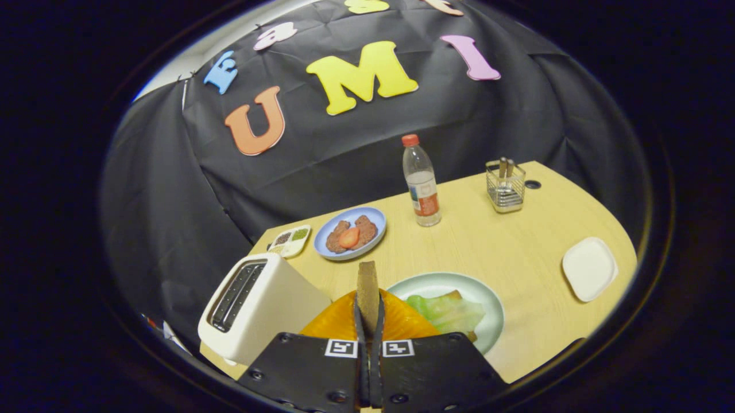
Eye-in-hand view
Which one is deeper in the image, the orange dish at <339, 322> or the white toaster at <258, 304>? The white toaster sits farther back.
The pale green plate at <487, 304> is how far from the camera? Estimated at 18.5 centimeters.
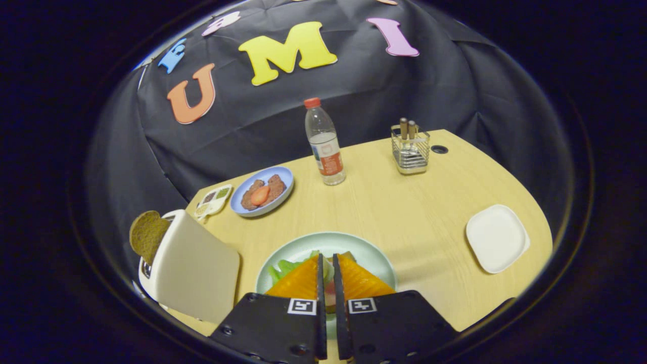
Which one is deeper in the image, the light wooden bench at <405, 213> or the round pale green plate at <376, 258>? The light wooden bench sits farther back.
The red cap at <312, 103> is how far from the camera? Estimated at 28.6 centimeters.
